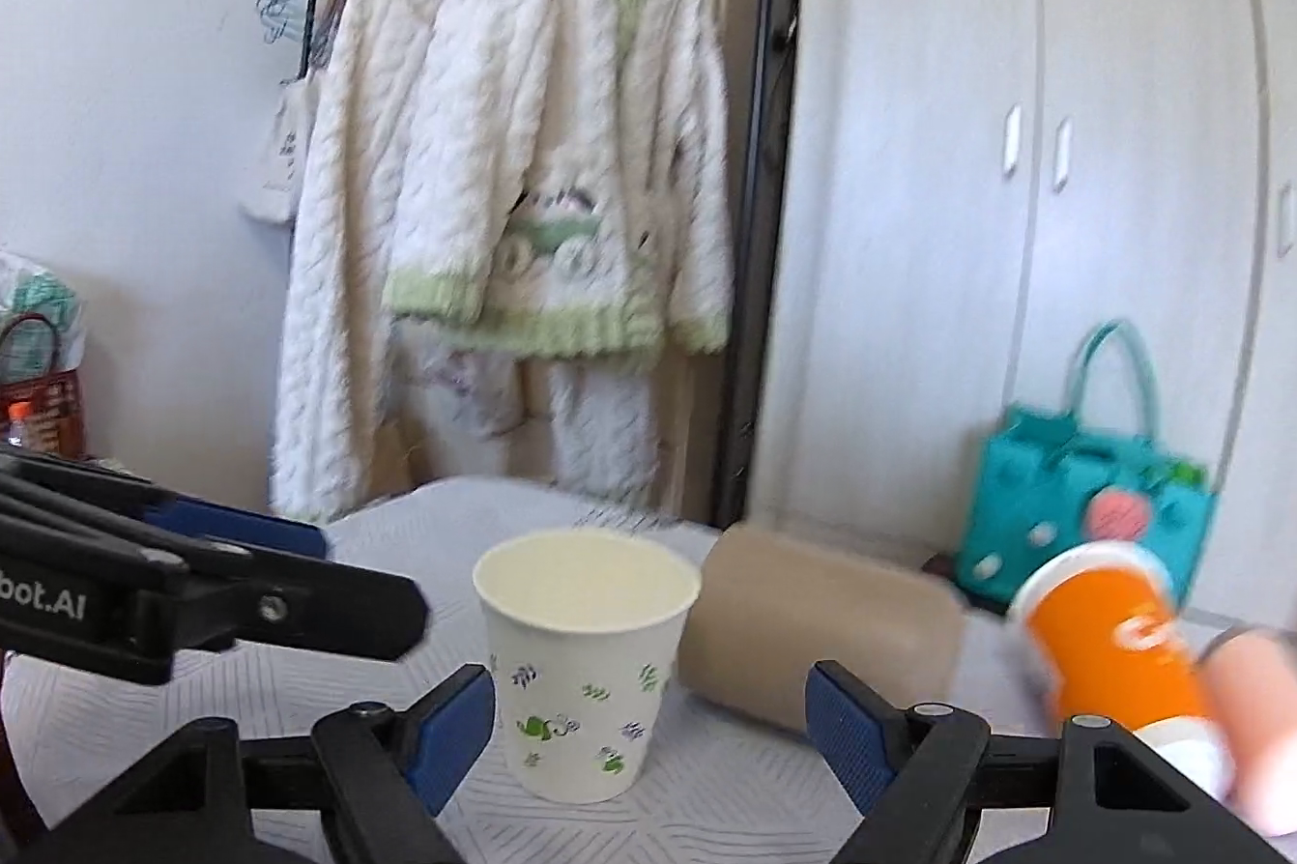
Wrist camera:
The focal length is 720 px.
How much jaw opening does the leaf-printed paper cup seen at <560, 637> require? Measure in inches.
Looks like 2.3 in.
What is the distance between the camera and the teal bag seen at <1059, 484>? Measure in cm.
About 70.5 cm.
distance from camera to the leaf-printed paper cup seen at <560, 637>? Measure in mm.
The leaf-printed paper cup seen at <560, 637> sits about 200 mm away.
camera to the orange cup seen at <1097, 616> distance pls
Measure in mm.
It's about 270 mm away.
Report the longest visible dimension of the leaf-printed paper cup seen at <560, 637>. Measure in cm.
It measures roughly 9.3 cm.
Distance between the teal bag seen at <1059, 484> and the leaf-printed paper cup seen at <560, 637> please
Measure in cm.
Somewhere around 70.2 cm.
